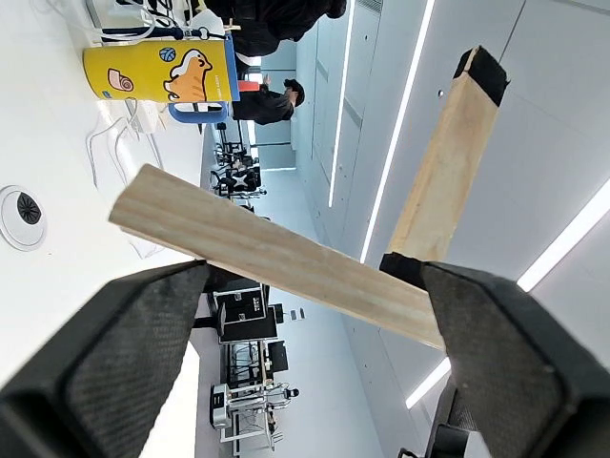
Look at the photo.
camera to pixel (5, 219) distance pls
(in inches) 9.5 in
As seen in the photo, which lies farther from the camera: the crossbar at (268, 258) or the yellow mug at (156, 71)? The yellow mug
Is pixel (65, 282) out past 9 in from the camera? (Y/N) Y
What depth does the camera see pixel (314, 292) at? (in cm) 10.4 cm
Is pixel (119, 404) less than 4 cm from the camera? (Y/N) N
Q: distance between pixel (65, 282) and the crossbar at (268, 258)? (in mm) 328 mm
